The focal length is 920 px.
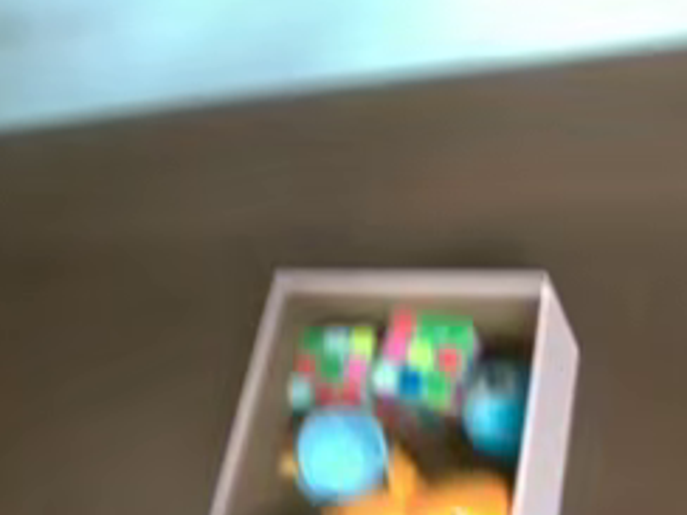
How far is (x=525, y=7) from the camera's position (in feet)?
2.353

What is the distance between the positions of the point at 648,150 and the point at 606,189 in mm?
44

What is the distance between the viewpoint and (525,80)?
29.82 inches

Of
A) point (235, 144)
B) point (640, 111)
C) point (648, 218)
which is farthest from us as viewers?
point (235, 144)

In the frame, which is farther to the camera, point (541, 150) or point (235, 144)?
point (235, 144)

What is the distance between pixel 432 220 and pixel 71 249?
1.164ft

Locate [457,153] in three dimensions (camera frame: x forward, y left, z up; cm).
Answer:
(74.5, -9.4, 8.4)

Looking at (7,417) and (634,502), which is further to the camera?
(7,417)

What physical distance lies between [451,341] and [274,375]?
0.119 metres

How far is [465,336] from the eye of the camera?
59.3cm

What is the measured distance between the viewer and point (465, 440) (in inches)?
23.74

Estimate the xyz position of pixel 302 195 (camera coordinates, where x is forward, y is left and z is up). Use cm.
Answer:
(78.8, 3.4, 5.2)

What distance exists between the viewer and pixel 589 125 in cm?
71.0

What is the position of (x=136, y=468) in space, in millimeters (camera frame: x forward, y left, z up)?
(714, 161, -165)

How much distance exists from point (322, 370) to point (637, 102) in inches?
12.66

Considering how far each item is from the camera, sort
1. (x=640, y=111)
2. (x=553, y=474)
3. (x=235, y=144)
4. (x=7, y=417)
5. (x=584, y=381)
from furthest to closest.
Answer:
(x=235, y=144)
(x=7, y=417)
(x=640, y=111)
(x=584, y=381)
(x=553, y=474)

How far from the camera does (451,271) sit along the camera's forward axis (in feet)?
2.269

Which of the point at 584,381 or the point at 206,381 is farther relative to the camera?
the point at 206,381

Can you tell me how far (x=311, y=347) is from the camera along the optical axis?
0.636 meters

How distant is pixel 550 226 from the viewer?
0.678 m

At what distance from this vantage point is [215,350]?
0.742m

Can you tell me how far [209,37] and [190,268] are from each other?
203 mm

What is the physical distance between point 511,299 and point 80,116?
568mm
